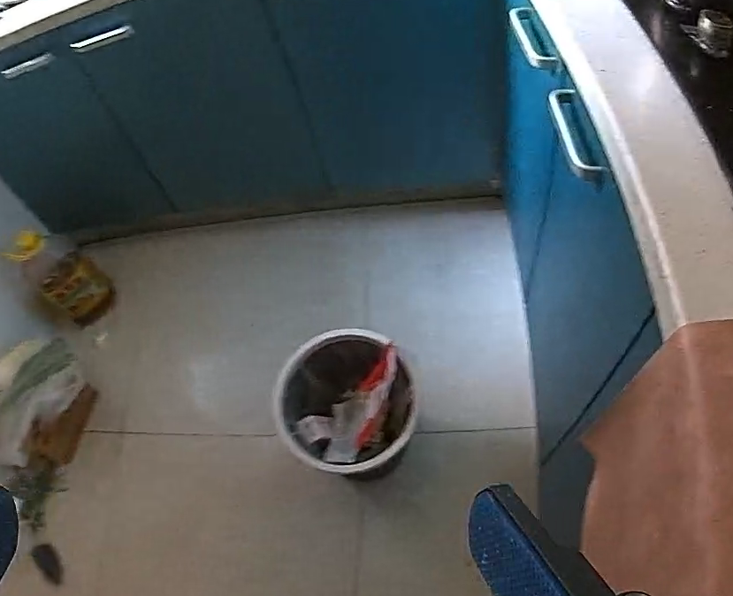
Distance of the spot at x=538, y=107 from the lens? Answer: 73.9 cm
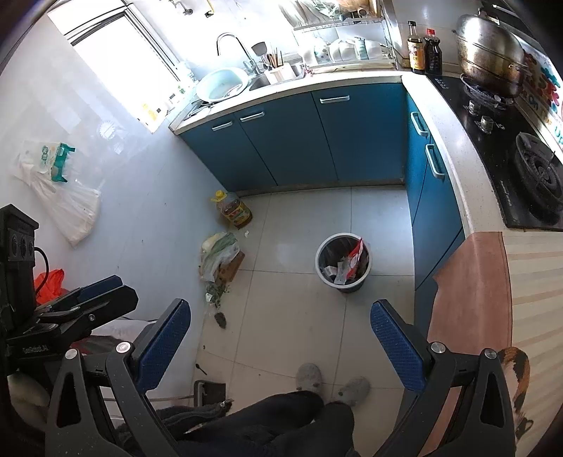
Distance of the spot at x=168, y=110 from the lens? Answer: 100.3 cm
